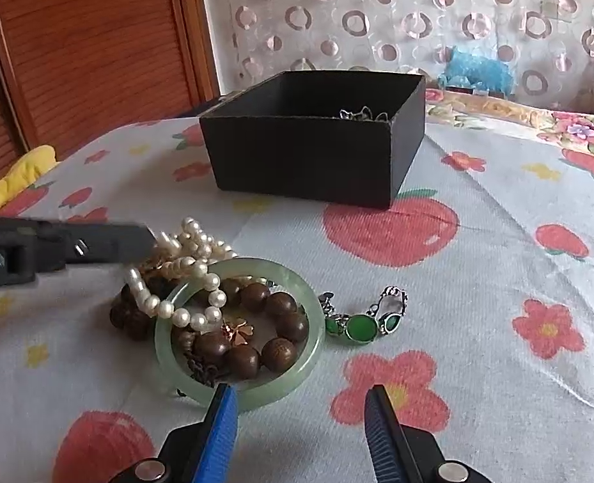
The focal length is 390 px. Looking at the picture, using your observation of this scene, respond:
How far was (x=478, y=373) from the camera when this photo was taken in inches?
5.39

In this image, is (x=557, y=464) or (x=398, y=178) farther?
(x=398, y=178)

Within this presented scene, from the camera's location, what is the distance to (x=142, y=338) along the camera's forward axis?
173 mm

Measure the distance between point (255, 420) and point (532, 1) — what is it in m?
2.15

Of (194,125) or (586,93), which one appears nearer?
(194,125)

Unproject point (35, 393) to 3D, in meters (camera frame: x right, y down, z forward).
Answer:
(-0.130, 0.069, 0.152)

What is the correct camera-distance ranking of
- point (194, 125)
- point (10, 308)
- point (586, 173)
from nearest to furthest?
point (10, 308), point (586, 173), point (194, 125)

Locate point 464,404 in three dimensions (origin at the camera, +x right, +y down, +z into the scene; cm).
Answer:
(6.2, 5.9, 12.7)

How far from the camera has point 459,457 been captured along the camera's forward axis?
11.1cm

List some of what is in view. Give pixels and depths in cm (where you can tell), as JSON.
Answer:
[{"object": "pearl necklace", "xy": [192, 252]}, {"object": "black box", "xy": [323, 143], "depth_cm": 22.4}, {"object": "yellow cloth", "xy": [13, 178], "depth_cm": 56.2}, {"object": "green-stone bracelet", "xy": [361, 319]}, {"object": "pale green jade bangle", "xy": [297, 380]}]

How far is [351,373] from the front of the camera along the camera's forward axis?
14.6 cm

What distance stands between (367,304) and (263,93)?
8.34 inches

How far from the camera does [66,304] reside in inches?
8.01

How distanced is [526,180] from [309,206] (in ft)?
0.53

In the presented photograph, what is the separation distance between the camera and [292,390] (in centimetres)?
14.2

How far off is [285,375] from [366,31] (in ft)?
6.97

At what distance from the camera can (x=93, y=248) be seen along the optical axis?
0.15m

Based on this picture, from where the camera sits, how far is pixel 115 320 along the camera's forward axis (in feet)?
0.59
